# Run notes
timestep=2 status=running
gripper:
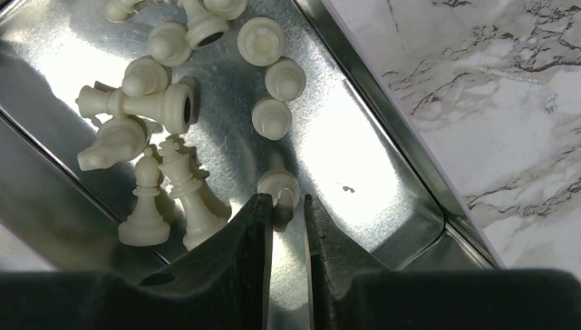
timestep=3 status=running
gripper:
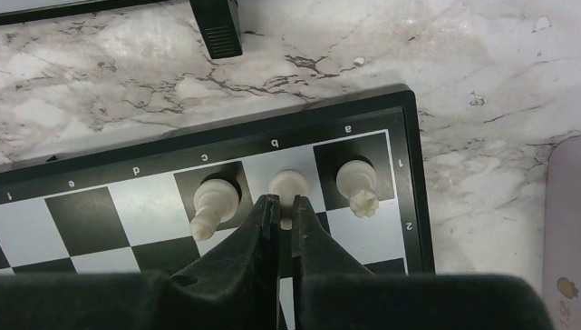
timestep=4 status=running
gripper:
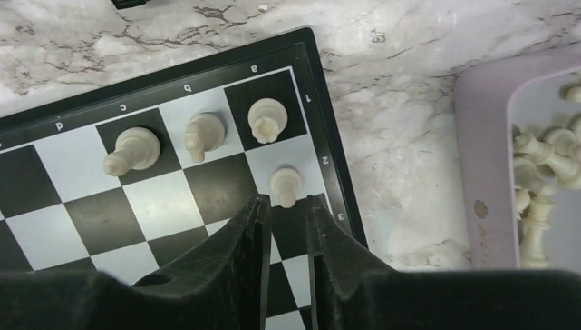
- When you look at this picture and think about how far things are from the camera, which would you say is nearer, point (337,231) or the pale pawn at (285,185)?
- Should be point (337,231).
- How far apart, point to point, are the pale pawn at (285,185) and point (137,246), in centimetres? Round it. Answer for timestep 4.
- They're about 9 centimetres apart.
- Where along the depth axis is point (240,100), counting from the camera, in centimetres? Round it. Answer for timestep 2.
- That's 16 centimetres.
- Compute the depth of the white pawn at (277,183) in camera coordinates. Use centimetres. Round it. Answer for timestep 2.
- Approximately 17 centimetres.
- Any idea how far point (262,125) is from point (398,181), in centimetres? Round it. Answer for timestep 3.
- About 6 centimetres.
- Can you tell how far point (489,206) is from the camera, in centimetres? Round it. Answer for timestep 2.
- 19 centimetres, roughly.
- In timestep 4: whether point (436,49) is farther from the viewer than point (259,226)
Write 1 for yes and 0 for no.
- 1
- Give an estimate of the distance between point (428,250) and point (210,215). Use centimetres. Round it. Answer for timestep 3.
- Around 10 centimetres, point to point.
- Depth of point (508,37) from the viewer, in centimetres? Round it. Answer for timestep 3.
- The camera is 17 centimetres from point (508,37).
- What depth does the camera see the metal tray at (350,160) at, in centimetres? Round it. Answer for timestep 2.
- 17 centimetres from the camera.
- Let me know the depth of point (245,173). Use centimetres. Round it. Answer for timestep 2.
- Maybe 17 centimetres.
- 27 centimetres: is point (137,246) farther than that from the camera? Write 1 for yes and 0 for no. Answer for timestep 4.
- 0
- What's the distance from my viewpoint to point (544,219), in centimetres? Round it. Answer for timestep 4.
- Roughly 21 centimetres from the viewpoint.
